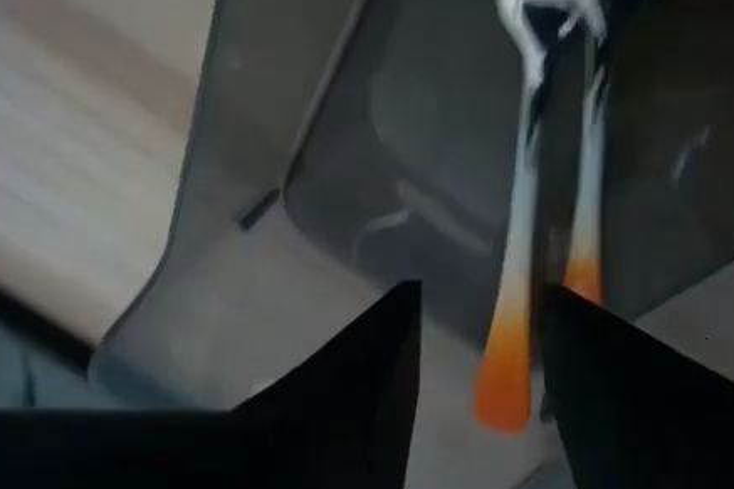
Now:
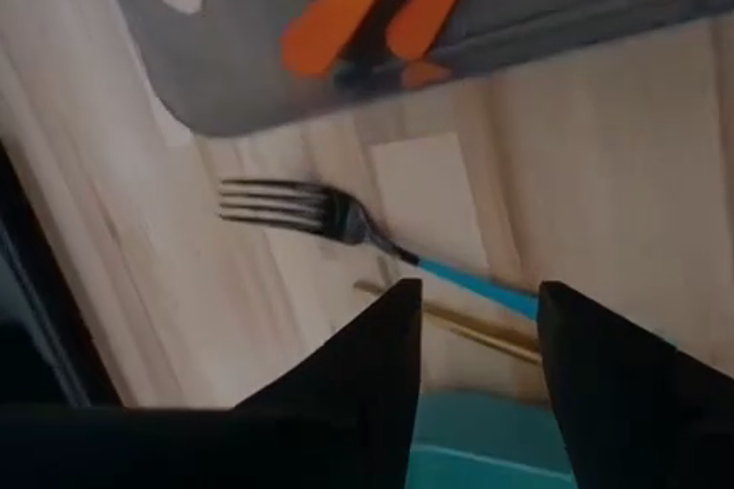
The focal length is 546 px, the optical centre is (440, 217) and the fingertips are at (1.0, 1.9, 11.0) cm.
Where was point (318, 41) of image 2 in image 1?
[509, 406]
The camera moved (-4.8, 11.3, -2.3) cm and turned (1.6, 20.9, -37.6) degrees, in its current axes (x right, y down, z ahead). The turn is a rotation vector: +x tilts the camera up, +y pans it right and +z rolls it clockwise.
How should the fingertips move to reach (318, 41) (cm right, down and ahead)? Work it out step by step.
Same point in image 1: (509, 406)
Lens distortion: small
Without the rotation = (509, 406) rotated by (-1.6, -20.9, 37.6) degrees = (174, 371)
Disparity in y = 371 − 41 = 330 px
Pixels from centre = 371 − 217 = 154 px
Depth = (focal length × move down − pixels from centre × move ahead) ÷ disparity = (546 × 11.3 − 154 × (-2.3)) ÷ 330 = (6169.8 − (-354.2)) ÷ 330 = 6524 ÷ 330 = 19.8 cm
Right of the camera = (x − centre x) × depth ÷ focal length = (318 − 440) × 19.8 ÷ 546 = -4.4 cm
Down from the camera = (y − centre y) × depth ÷ focal length = (41 − 217) × 19.8 ÷ 546 = -6.4 cm
Offset = (right, down, depth) − fingertips = (-4.4, -6.4, 19.8) − (1.0, 1.9, 11.0) = (-5.4, -8.3, 8.8) cm
Is that point where the fingertips would close? no
